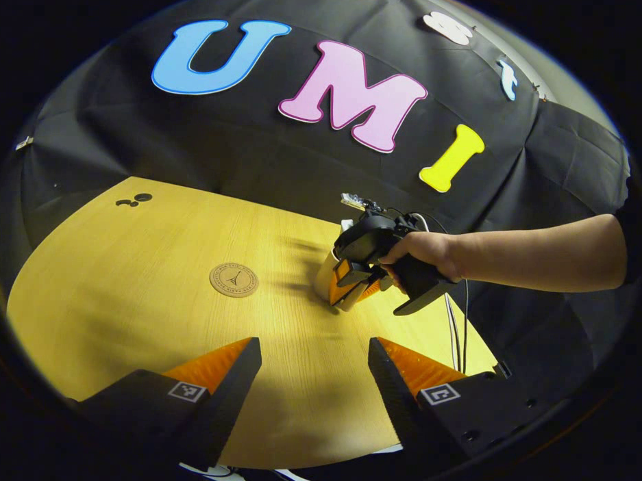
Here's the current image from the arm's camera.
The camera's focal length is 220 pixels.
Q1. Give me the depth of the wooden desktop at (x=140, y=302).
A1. Approx. 0.232 metres.

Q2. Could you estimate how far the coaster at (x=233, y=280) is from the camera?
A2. Approx. 0.362 metres.

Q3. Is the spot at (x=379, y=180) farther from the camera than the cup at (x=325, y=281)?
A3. Yes.

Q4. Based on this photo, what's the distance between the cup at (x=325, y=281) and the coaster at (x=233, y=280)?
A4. Approx. 0.168 metres.

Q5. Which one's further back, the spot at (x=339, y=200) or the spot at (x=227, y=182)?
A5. The spot at (x=339, y=200).

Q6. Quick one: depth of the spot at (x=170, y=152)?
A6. Approx. 0.463 metres.

